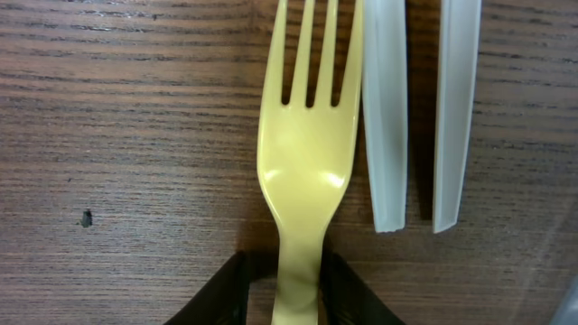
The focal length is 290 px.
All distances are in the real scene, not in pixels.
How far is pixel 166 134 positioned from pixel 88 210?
36 mm

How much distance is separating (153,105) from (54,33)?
1.07 inches

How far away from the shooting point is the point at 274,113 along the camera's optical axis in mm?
76

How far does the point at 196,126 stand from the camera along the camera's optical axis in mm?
79

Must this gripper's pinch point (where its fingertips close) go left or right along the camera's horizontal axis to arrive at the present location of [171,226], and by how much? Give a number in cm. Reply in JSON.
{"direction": "left", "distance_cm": 3.6}

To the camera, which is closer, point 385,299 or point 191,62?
point 191,62

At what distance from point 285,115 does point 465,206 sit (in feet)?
0.212

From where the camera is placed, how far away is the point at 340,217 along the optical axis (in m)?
0.092

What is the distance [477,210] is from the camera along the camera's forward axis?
0.093 meters

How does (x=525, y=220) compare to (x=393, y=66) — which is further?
(x=525, y=220)

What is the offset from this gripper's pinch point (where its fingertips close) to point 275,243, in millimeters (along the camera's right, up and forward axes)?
(-4, 8, -1)

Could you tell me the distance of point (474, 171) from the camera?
0.088 meters

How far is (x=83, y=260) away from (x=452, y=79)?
4.87 inches

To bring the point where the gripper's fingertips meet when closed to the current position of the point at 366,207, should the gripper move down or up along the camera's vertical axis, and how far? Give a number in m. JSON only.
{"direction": "up", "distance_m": 0.020}

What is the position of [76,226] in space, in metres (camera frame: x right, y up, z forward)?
(-0.066, -0.019, 0.089)

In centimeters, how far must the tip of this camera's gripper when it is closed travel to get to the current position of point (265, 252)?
0.8

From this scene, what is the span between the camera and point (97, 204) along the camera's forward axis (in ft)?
0.284

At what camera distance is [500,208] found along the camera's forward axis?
0.093 m

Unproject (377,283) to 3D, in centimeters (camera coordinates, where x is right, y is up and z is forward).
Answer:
(3.1, -4.2, 10.3)

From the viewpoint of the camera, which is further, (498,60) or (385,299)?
(385,299)

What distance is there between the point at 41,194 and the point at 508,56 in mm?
135

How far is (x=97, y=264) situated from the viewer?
0.095 metres

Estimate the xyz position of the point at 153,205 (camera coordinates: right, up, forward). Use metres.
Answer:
(-0.041, -0.013, 0.087)

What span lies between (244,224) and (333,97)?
0.047 m

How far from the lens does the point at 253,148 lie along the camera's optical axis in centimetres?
8.2
